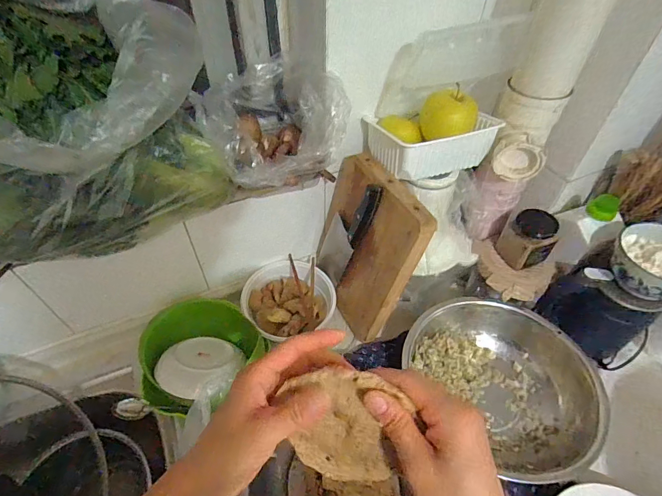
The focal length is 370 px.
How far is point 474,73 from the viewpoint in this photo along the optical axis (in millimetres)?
583

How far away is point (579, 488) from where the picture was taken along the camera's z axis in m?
0.55

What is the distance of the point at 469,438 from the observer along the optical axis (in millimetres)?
229

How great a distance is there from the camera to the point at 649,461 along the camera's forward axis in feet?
2.02

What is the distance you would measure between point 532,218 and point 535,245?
0.141 feet

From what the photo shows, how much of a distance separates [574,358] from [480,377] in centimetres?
13.7

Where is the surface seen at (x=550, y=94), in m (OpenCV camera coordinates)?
(0.285, -0.203, 0.523)

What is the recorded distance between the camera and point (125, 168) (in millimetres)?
425

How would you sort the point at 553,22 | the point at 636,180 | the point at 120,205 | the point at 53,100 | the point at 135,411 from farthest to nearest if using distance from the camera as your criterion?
1. the point at 636,180
2. the point at 135,411
3. the point at 553,22
4. the point at 120,205
5. the point at 53,100

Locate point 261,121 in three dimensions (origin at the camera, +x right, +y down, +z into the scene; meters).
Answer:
(-0.125, -0.224, 0.646)

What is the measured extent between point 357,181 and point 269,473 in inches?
18.21

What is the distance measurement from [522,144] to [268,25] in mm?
414

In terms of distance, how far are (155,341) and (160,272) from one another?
124 mm

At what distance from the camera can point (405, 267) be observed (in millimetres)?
544

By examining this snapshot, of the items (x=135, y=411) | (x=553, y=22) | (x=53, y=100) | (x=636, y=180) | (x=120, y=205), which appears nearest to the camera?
(x=53, y=100)

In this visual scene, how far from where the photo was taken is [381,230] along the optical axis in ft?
1.84

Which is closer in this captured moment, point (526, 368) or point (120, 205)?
point (120, 205)

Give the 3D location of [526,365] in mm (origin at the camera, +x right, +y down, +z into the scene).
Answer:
(321, 197, 659)

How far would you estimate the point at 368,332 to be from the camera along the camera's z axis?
0.65 m

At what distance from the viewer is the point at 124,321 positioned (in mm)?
676

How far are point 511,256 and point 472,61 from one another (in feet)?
1.03

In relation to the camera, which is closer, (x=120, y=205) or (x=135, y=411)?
(x=120, y=205)

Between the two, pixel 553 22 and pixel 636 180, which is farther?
pixel 636 180
